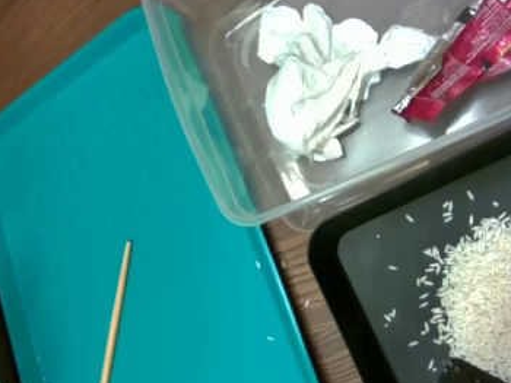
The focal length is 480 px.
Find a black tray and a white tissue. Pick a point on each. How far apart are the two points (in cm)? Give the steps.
Black tray: at (505, 168), depth ≈ 29.5 cm
White tissue: at (330, 57), depth ≈ 33.3 cm
Offset across the image ≈ 12.9 cm
Depth offset = 33.3 - 29.5 = 3.8 cm
Total distance = √(offset across the image² + depth offset²) = √(12.9² + 3.8²) = 13.4 cm
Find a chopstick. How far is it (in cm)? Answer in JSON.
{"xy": [126, 262], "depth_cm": 43.7}
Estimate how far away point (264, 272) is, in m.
0.371
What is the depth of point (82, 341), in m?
0.462
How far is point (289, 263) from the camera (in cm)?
36.3
